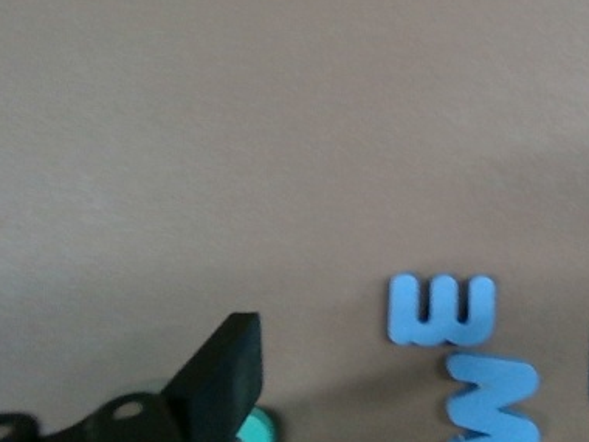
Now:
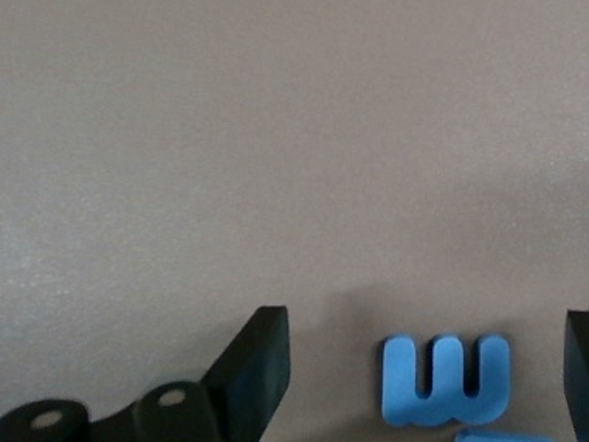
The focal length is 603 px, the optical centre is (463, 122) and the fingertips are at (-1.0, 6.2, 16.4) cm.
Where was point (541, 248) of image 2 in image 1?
[526, 206]
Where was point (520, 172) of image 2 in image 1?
[507, 142]
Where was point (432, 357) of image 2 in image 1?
[431, 291]
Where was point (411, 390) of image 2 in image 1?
[412, 316]
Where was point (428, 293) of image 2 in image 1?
[429, 240]
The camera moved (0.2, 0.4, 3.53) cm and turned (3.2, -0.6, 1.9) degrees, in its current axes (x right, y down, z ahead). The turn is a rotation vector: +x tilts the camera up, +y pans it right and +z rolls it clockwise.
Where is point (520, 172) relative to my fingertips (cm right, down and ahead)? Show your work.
Same point in image 1: (507, 142)
Lens distortion: small
Without the rotation = (507, 142) rotated by (-3.2, 0.6, -1.9) degrees = (515, 174)
Disparity in x = 515 - 520 = -5 px, too small to triangulate
Depth by eye ~ 19.3 cm
Right of the camera = (x - centre x) * depth / focal length = (520 - 463) * 19.3 / 603 = 1.8 cm
Down from the camera = (y - centre y) * depth / focal length = (172 - 122) * 19.3 / 603 = 1.6 cm
From the fingertips = (right, down, depth) - fingertips = (1.8, 1.6, 19.3) - (-1.0, 6.2, 16.4) = (2.8, -4.6, 2.9) cm
Between the fingers? no
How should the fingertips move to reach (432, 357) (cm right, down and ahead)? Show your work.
Same point in image 1: (431, 291)
Lens distortion: small
Without the rotation = (431, 291) rotated by (-3.2, 0.6, -1.9) degrees = (443, 329)
Disparity in y = 329 - 357 = -28 px
Pixels from centre = 329 - 122 = 207 px
Depth = (focal length * move down - pixels from centre * move ahead) / disparity = (603 * 0.4 - 207 * 3.53) / (-28) = (241.2 - 730.71) / (-28) = -489.51 / (-28) = 17.5 cm
Right of the camera = (x - centre x) * depth / focal length = (432 - 463) * 17.5 / 603 = -0.9 cm
Down from the camera = (y - centre y) * depth / focal length = (357 - 122) * 17.5 / 603 = 6.8 cm
From the fingertips = (right, down, depth) - fingertips = (-0.9, 6.8, 17.5) - (-1.0, 6.2, 16.4) = (0.1, 0.6, 1.1) cm
Between the fingers? maybe
